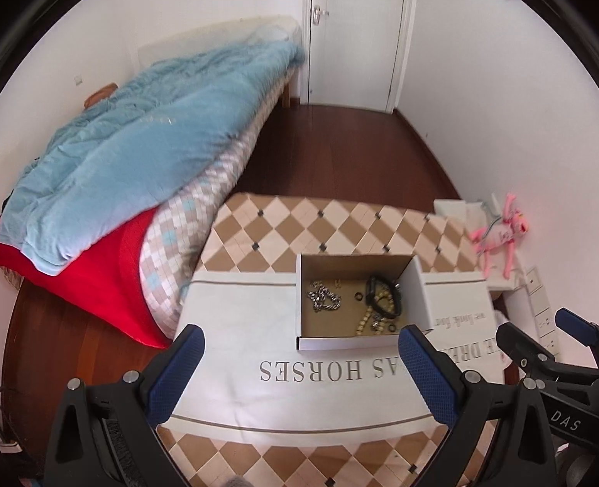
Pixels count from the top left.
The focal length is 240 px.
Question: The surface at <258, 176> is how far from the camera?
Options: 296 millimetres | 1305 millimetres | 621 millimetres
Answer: 1305 millimetres

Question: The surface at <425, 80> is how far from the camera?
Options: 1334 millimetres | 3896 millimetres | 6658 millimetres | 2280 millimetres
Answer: 1334 millimetres

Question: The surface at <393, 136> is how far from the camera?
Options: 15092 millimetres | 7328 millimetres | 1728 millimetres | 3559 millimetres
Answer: 1728 millimetres

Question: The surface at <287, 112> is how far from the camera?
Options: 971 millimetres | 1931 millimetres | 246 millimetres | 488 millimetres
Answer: 1931 millimetres

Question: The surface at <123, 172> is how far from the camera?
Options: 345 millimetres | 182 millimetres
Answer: 345 millimetres

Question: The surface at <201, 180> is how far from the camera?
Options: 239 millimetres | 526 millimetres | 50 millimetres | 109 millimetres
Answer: 526 millimetres

